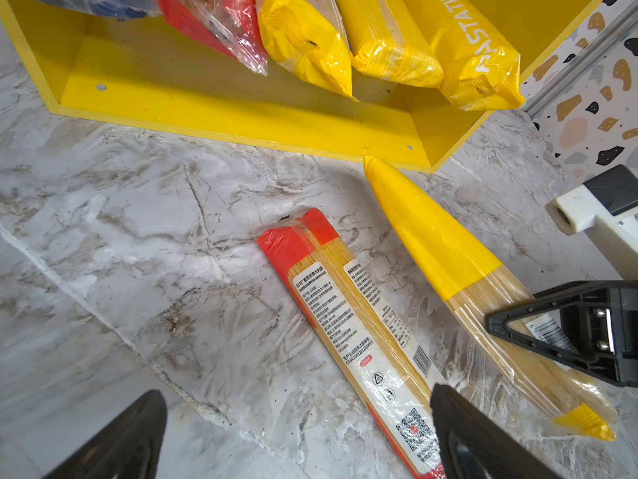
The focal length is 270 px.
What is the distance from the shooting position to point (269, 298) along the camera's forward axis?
0.866 feet

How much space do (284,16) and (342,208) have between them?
0.21 m

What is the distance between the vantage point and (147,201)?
263 millimetres

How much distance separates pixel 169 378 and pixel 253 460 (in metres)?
0.09

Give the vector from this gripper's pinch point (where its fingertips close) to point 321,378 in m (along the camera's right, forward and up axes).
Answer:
(0.009, 0.156, -0.067)

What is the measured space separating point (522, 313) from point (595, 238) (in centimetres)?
7.9

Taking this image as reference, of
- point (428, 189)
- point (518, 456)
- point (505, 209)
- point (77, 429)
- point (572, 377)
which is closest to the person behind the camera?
point (518, 456)

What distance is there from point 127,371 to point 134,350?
1.5 centimetres

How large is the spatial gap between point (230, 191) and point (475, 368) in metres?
0.34

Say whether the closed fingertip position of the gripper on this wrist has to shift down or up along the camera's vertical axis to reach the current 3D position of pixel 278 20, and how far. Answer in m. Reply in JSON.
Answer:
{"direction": "up", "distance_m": 0.180}

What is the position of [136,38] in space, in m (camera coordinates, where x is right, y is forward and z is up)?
(-0.238, 0.344, 0.245)

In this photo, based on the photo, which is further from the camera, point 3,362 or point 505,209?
point 505,209

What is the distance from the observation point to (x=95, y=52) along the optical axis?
309 mm

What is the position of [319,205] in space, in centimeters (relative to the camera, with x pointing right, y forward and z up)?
(0.0, 34.3, 3.9)

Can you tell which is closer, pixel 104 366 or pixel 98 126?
pixel 104 366

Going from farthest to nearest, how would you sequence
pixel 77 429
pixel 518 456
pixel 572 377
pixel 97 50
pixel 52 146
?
pixel 97 50
pixel 52 146
pixel 572 377
pixel 77 429
pixel 518 456

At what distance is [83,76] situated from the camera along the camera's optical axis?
0.29 m

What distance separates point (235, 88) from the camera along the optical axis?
0.37 metres

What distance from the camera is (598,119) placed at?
0.66 m

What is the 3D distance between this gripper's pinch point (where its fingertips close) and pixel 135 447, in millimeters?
50

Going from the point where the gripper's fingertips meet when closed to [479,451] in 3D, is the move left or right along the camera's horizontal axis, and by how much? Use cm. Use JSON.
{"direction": "right", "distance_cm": 4.9}

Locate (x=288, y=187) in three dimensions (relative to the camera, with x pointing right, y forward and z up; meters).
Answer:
(-0.040, 0.338, 0.060)

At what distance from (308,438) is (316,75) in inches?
10.69

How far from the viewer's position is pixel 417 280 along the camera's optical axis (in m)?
0.34

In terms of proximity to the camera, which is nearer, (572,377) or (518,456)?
(518,456)

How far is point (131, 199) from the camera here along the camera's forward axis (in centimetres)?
25.8

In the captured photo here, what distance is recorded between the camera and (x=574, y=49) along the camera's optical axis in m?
0.66
